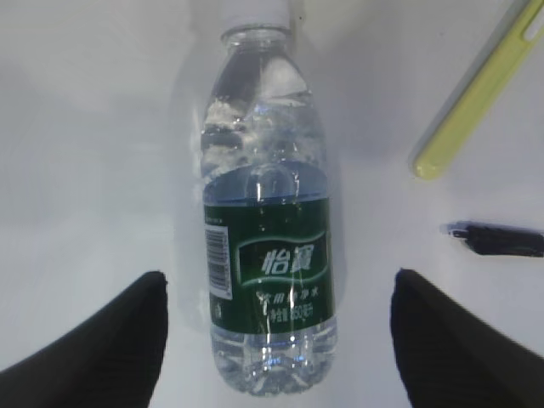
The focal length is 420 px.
The estimated depth of pixel (166, 15) from the camera is 220 millimetres.
In camera coordinates, pixel (347, 394) has a depth of 241 millimetres.
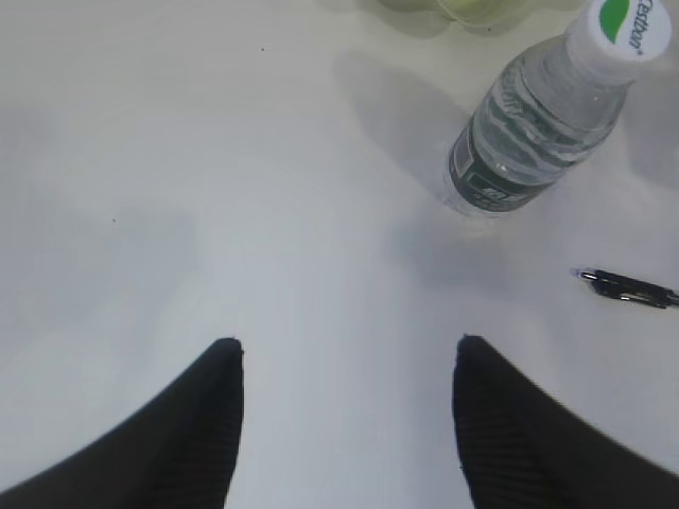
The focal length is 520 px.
The estimated depth of pixel (567, 313) from the camera is 343 millimetres.
In camera coordinates, pixel (428, 309) has a depth of 340 millimetres.
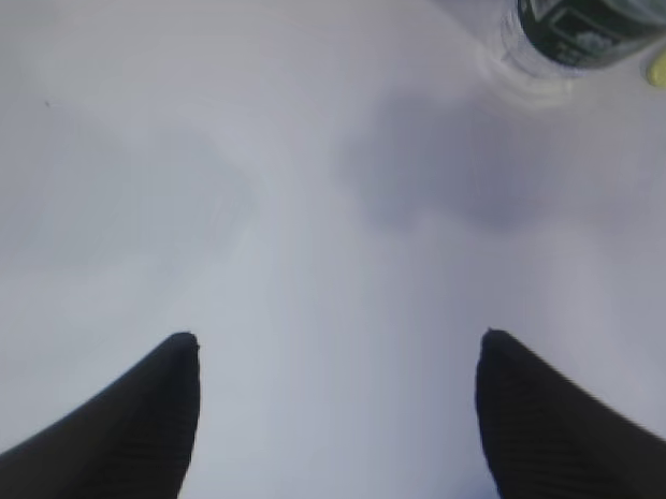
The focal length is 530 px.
The estimated depth of pixel (473, 146) from the camera is 256 millimetres.
In camera coordinates, pixel (239, 238) has a depth of 255 millimetres.
